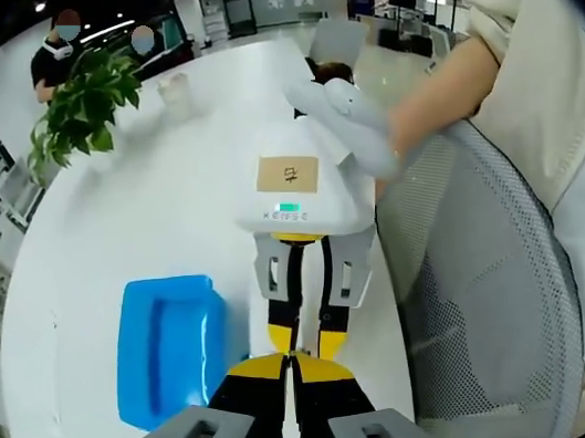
Operator: how far away is the spot at (285,177) from the camera in this shot
Robot: Roughly 9.2 centimetres from the viewpoint.
Operator: Which lies at a shorter distance from the camera: the spot at (340,351) or the spot at (419,157)?
Robot: Going with the spot at (340,351).
Operator: Not the pixel distance, the real one: how far is the spot at (340,351) from the spot at (419,157)?
Robot: They're about 24.5 centimetres apart.
Operator: How far do you reckon the spot at (285,177) is from the spot at (274,212)?
Robot: Somewhere around 1.5 centimetres.
Operator: Say whether the spot at (164,356) sits closer to the lens than the spot at (321,206) does.
Robot: Nope.
Operator: Report the depth value at the spot at (274,212).
Robot: Close to 9.2 centimetres.
